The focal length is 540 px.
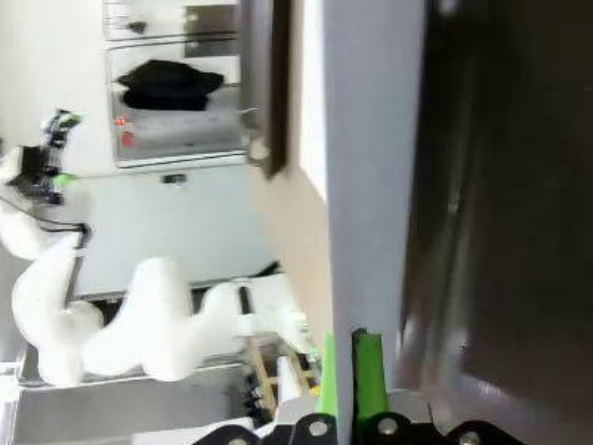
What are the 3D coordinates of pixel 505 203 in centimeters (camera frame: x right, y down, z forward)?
(9.9, -0.9, 24.0)

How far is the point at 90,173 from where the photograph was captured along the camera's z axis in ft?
15.247

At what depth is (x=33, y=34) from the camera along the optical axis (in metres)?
3.947

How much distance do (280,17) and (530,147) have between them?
477mm

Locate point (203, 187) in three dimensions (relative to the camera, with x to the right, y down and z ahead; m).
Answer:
(-0.881, -0.329, 4.982)

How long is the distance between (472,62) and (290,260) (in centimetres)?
55.0

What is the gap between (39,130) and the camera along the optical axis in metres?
4.342

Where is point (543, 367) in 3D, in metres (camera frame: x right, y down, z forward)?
(0.112, 0.068, 0.221)

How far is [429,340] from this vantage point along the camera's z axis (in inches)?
12.73

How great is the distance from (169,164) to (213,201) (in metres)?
0.570

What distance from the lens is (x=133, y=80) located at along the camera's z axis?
419.7cm

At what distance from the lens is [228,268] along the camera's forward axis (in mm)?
5400

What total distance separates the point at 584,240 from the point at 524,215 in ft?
0.136

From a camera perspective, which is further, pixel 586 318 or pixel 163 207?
pixel 163 207

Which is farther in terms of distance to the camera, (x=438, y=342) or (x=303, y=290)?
(x=303, y=290)

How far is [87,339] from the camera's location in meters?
1.194

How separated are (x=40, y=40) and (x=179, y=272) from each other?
380.8 centimetres

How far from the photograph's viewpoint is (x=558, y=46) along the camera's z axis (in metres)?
0.187

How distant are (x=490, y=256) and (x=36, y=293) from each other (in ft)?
3.496

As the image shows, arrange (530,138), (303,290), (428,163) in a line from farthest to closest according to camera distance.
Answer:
(303,290) → (428,163) → (530,138)

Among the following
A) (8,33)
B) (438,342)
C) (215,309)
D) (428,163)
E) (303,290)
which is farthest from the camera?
(8,33)

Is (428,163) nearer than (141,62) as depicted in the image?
Yes

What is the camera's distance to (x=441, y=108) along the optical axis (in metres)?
0.265
